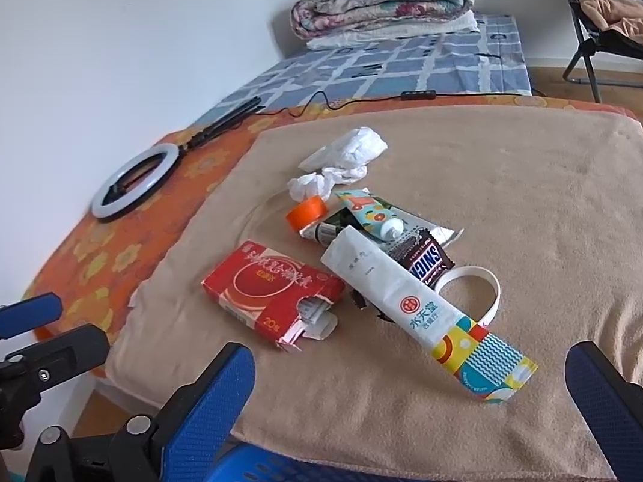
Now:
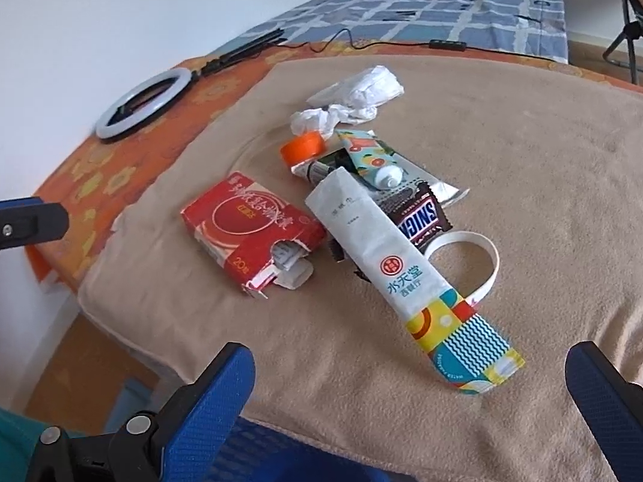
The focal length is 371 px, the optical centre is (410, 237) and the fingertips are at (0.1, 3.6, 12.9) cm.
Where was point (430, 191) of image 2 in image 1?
[431, 236]
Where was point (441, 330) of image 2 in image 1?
[462, 352]
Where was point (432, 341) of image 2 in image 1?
[456, 362]
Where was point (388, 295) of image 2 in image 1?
[411, 330]
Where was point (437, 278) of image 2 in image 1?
[451, 309]
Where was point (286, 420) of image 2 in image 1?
[337, 454]
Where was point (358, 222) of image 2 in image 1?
[374, 272]
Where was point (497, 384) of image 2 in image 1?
[517, 389]
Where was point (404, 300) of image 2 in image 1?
[426, 332]
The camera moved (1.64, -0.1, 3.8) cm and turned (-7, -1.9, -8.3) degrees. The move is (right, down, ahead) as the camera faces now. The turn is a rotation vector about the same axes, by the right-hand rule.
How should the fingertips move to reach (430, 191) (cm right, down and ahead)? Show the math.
Same point in image 1: (431, 236)
Lens distortion: small
Without the rotation = (431, 236) rotated by (7, 1.9, 8.3) degrees = (447, 195)
Parallax in x = 447 - 430 = 17 px
Pixels from centre = 447 - 410 = 37 px
Depth = (focal length * move right - pixels from centre * move ahead) / parallax = (371 * 1.64 - 37 * 3.8) / 17 = (608.44 - 140.6) / 17 = 467.84 / 17 = 27.5 cm
Right of the camera = (x - centre x) * depth / focal length = (430 - 410) * 27.5 / 371 = 1.5 cm
Down from the camera = (y - centre y) * depth / focal length = (191 - 237) * 27.5 / 371 = -3.4 cm
From the fingertips = (right, down, depth) - fingertips = (1.5, -3.4, 27.5) - (0.1, 3.6, 12.9) = (1.4, -7.0, 14.6) cm
If I closed now, would that point be between the fingertips? no
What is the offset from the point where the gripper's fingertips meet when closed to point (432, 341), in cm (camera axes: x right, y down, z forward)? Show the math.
Same point in image 1: (456, 362)
Lens distortion: too large to triangulate
Estimated depth ~ 21.2 cm
Right of the camera ~ 1.3 cm
Down from the camera ~ 6.1 cm
From the fingertips = (right, down, depth) - fingertips = (1.3, 6.1, 21.2) - (0.1, 3.6, 12.9) = (1.2, 2.5, 8.3) cm
If I closed now, would that point be between the fingertips? no
